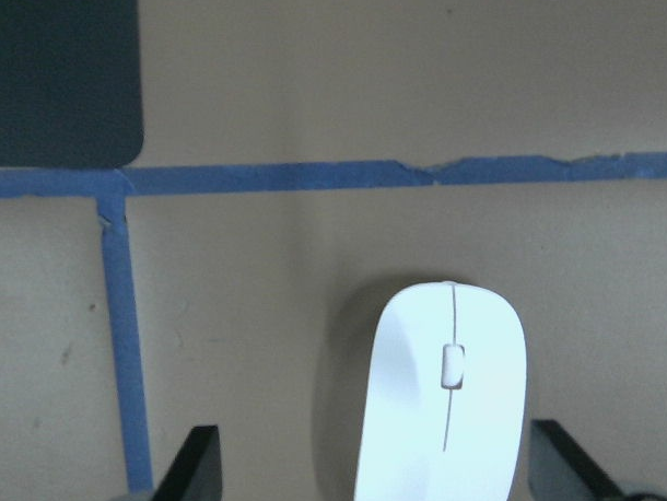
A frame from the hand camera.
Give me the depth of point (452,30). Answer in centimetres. about 17.9 cm
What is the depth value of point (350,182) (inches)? about 7.3 in
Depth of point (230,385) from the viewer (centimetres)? about 19.7 cm
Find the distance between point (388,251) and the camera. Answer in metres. about 0.191 m
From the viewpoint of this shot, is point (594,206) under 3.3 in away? no
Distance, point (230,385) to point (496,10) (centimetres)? about 16.9 cm
